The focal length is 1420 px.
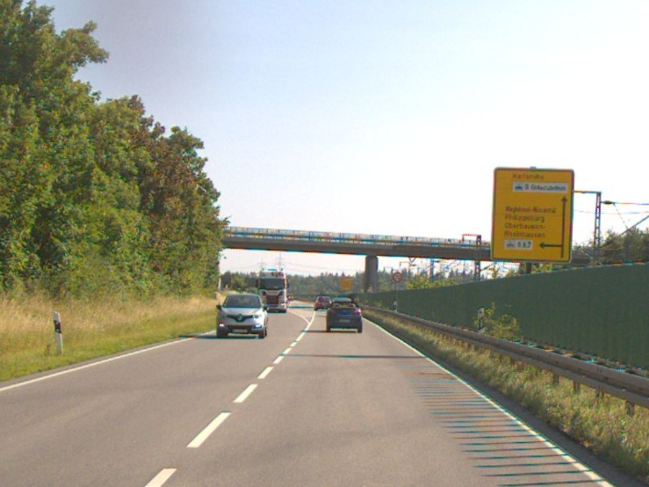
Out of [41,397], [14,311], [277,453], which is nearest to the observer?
[277,453]

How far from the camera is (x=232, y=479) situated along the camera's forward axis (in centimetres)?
1201

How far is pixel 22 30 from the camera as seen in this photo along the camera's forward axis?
49.0 m

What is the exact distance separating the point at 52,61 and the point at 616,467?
3835 cm

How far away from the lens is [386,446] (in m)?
14.7

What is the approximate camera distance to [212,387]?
23.2 metres

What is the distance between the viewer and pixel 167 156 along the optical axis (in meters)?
76.3

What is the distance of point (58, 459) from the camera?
13143mm

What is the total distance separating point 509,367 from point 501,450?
13.5 metres

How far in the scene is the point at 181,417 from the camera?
17.6 metres

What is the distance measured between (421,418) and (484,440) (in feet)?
8.77

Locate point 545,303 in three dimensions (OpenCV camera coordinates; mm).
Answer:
(3822, 995, 24336)

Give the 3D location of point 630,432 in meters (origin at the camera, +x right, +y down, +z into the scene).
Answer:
(3.40, 1.99, 15.52)

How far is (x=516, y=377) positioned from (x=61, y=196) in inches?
1009

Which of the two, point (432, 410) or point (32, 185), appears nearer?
point (432, 410)

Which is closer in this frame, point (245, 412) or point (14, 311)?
point (245, 412)

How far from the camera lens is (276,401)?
20.3 meters

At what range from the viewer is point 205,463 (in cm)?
1287

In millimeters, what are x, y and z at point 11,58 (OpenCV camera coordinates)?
(-10805, -6081, 49884)

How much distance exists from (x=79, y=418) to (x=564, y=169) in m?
24.9

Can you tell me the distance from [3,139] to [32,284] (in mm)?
7952

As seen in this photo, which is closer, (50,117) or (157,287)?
(50,117)

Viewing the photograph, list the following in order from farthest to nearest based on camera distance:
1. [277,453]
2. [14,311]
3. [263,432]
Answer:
[14,311] → [263,432] → [277,453]
